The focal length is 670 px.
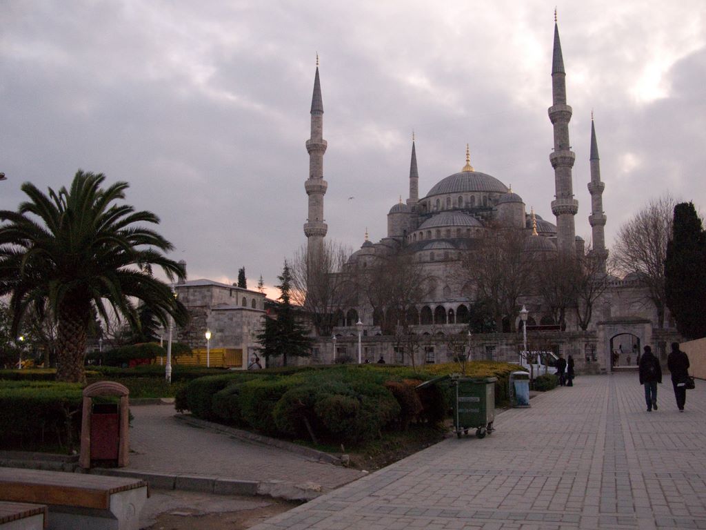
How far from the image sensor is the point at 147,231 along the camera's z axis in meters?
14.6

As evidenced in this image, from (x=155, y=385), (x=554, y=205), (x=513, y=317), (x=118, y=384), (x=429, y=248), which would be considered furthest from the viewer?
(x=429, y=248)

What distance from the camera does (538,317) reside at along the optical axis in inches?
2280

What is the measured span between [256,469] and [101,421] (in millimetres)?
1857

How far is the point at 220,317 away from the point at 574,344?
73.2ft

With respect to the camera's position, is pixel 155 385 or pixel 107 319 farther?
pixel 155 385

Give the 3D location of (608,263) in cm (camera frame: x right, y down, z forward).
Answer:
(1718, -12, 4500)

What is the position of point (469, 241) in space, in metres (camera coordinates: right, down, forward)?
(11.59, -2.36, 66.38)

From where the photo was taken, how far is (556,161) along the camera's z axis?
54156mm

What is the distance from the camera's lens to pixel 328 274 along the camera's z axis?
4753 centimetres

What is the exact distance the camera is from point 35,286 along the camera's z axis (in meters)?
13.9

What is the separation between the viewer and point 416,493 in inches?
247

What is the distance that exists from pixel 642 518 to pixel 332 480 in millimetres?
3131

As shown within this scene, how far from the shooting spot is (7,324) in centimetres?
3080

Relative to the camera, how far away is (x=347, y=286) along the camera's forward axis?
47844 mm

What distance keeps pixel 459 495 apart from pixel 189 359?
36.0m

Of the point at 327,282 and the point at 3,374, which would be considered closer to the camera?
the point at 3,374

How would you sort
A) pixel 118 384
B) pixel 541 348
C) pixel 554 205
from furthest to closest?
1. pixel 554 205
2. pixel 541 348
3. pixel 118 384

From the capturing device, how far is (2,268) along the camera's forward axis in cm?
1345

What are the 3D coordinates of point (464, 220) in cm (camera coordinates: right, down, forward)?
(1235, -493, 7419)

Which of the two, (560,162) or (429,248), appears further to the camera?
(429,248)

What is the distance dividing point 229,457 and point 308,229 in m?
49.0

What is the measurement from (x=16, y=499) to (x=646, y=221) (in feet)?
134
